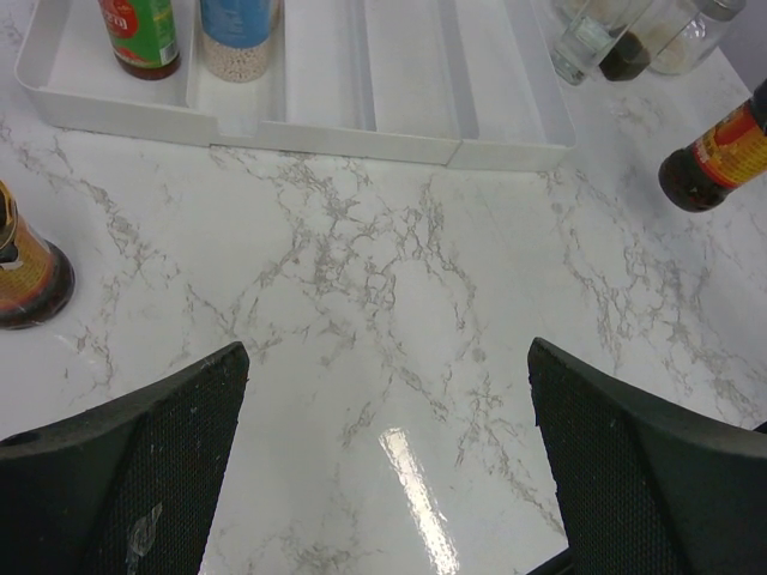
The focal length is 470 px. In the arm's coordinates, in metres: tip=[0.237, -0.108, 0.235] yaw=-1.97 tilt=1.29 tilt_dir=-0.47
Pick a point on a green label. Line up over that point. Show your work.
Green label: at (139, 24)
Where the gripper would land: (311, 427)
Error right in the image ≈ -0.161 m
Error up in the image ≈ 0.290 m
Image right, in the arm's axes = (cos(yaw), sin(yaw)) = (cos(-1.97), sin(-1.97)) = (-0.389, -0.921)
Image up, in the arm's axes = (-sin(yaw), cos(yaw)) = (0.921, -0.389)
Move = error right × image right + error up × image up = -0.161 × (-0.389, -0.921) + 0.290 × (0.921, -0.389) = (0.330, 0.035) m
Goal = tip + move = (0.237, -0.108) + (0.330, 0.035) = (0.567, -0.073) m
Distance to move = √(0.330² + 0.035²) = 0.332 m
Lined up to begin with (within 0.02 m)? 0.332 ≥ 0.02, so no
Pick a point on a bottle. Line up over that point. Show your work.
Bottle: at (725, 158)
Where the gripper would land: (311, 427)
Error right in the image ≈ 0.332 m
Error up in the image ≈ 0.222 m
Image right, in the arm's axes = (cos(yaw), sin(yaw)) = (cos(-1.97), sin(-1.97)) = (-0.389, -0.921)
Image up, in the arm's axes = (-sin(yaw), cos(yaw)) = (0.921, -0.389)
Move = error right × image right + error up × image up = 0.332 × (-0.389, -0.921) + 0.222 × (0.921, -0.389) = (0.075, -0.392) m
Goal = tip + move = (0.237, -0.108) + (0.075, -0.392) = (0.312, -0.500) m
Distance to move = √(0.075² + (-0.392)²) = 0.399 m
Lined up to begin with (within 0.02 m)? 0.399 ≥ 0.02, so no
